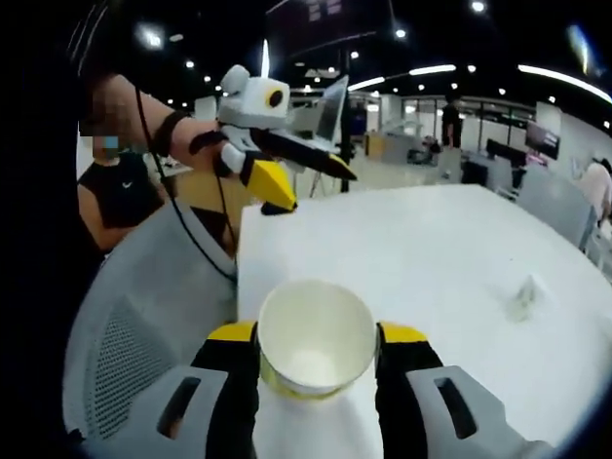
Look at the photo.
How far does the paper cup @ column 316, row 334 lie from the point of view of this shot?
9.5 cm
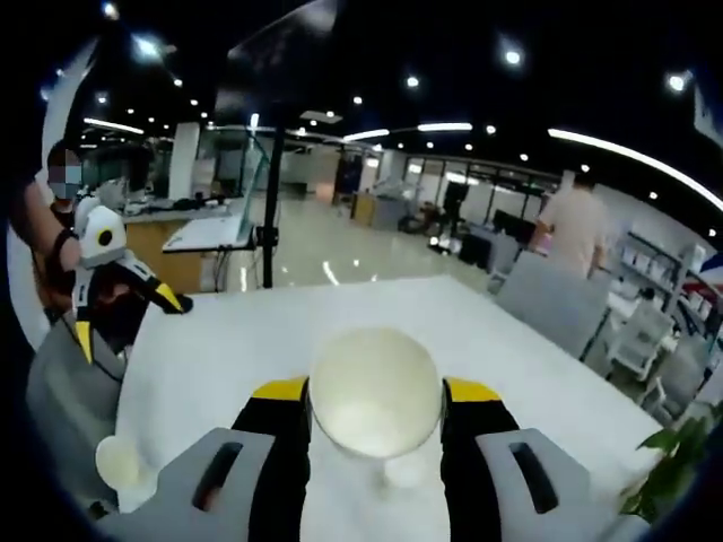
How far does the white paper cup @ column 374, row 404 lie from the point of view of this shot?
9.5 cm
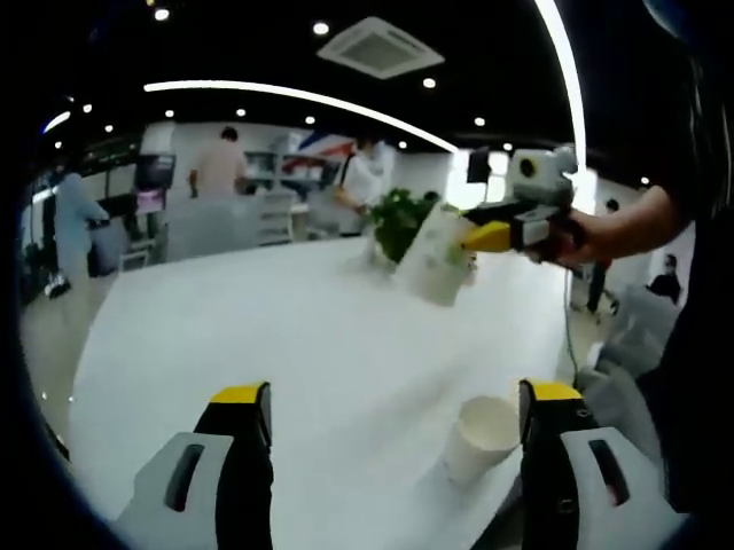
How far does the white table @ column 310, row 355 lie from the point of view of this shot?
41.0 cm
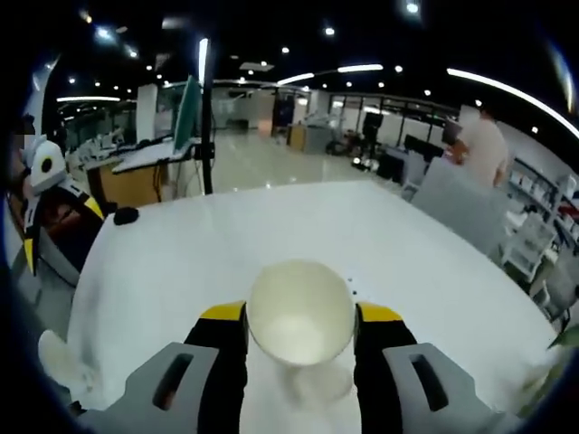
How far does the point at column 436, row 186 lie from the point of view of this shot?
68.4 cm
